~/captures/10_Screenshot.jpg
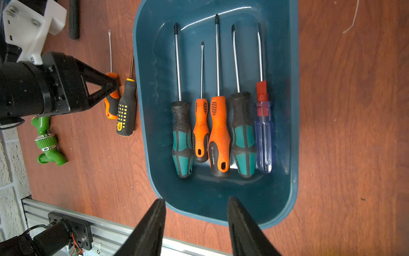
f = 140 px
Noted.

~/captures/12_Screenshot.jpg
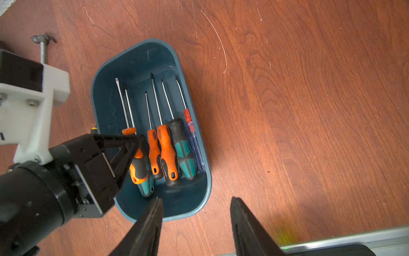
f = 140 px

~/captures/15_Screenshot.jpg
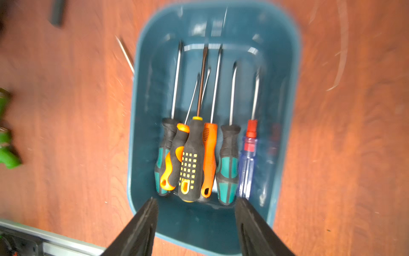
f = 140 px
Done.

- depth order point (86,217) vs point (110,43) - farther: Point (86,217).
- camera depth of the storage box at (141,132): 18.1 cm.
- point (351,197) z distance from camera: 17.5 cm.
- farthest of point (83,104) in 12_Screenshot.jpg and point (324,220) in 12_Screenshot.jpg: Point (83,104) in 12_Screenshot.jpg.
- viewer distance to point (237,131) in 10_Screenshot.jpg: 17.2 cm.
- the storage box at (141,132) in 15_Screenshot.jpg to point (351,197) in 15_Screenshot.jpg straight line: 27.0 cm.
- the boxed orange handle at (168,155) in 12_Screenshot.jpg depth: 24.3 cm.
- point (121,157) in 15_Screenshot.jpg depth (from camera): 24.6 cm.
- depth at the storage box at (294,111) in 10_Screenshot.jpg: 11.3 cm.
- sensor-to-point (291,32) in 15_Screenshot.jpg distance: 12.0 cm.
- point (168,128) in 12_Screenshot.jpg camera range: 25.9 cm.
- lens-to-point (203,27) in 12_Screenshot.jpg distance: 25.5 cm.
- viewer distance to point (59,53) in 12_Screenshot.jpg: 35.0 cm.
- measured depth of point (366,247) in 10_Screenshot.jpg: 16.0 cm.
